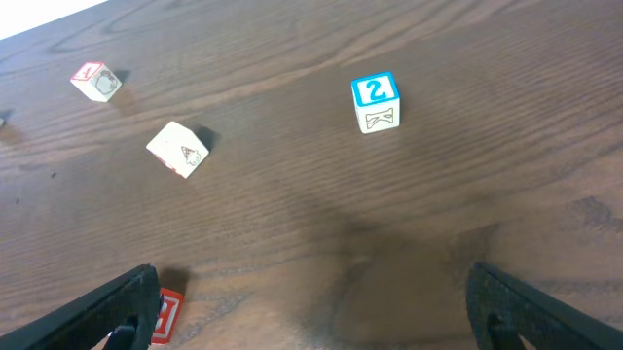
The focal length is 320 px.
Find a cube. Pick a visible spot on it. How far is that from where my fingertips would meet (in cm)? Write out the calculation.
Where the fingertips would meet: pixel (307, 289), depth ≈ 9.5 cm
Cube: pixel (375, 91), depth ≈ 22.4 cm
Ahead = object depth − fingertip depth = 22.4 − 9.5 = 12.9 cm
Right of the fingertips ≈ 4.7 cm
Down from the fingertips ≈ -9.3 cm
Total distance = √(ahead² + right² + down²) = √(12.9² + 4.7² + (-9.3)²) = 16.6 cm
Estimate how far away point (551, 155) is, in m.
0.200
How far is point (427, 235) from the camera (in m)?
0.191
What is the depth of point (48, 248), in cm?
25.6
